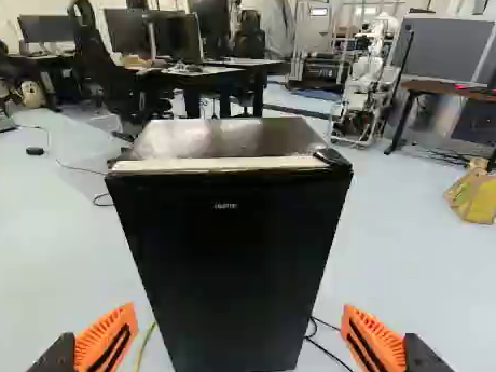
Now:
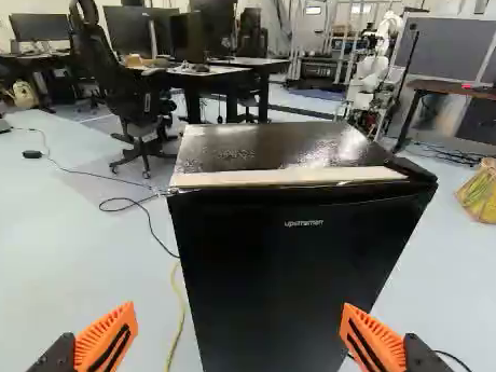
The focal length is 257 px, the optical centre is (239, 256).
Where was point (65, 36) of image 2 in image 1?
[70, 37]
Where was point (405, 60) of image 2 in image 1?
[401, 61]
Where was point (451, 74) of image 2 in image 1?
[447, 75]
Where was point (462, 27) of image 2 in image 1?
[457, 28]
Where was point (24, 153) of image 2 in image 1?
[27, 150]
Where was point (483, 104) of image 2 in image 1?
[478, 104]
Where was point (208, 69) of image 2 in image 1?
[201, 69]
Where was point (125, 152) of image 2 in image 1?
[123, 150]
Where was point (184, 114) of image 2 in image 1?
[184, 113]
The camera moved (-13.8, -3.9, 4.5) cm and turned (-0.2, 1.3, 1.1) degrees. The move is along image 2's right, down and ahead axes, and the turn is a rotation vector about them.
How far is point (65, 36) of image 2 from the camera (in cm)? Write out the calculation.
Match in image 1: (70, 37)
Lens distortion: too large to triangulate
Depth ≈ 369.0 cm
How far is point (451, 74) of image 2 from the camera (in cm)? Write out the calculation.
Match in image 1: (447, 75)
Lens distortion: too large to triangulate
Depth ≈ 247.4 cm
